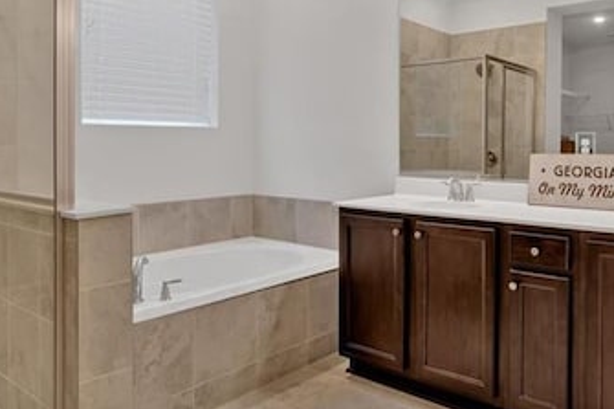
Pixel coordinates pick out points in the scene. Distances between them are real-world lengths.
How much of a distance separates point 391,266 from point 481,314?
50 centimetres

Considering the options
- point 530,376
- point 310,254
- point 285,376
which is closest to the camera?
point 530,376

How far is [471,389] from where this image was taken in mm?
2287

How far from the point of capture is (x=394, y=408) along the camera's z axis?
249 centimetres

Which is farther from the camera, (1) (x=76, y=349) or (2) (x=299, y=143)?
(2) (x=299, y=143)

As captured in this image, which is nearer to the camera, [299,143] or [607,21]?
[607,21]

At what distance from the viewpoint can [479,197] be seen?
2.74 meters

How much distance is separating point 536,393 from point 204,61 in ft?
9.19

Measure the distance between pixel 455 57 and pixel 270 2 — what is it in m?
1.52

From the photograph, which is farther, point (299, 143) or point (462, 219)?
point (299, 143)

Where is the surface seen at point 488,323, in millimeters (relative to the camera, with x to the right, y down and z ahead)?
(751, 489, 2196)

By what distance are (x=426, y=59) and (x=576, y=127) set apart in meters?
0.95

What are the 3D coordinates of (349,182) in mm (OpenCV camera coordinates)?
(273, -140, 3359)

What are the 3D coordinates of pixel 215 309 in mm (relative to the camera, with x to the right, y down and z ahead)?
(-387, 458, 2604)

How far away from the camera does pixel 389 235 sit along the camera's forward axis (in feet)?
8.36

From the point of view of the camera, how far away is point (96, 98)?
10.7ft

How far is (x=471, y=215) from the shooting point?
7.31 ft

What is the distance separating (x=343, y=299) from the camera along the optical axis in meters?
2.79

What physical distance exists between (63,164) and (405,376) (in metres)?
1.70

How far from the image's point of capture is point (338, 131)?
11.1 ft

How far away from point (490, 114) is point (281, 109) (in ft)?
5.05

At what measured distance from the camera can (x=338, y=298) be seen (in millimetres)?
3011

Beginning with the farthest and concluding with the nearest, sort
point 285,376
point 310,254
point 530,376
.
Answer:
point 310,254, point 285,376, point 530,376
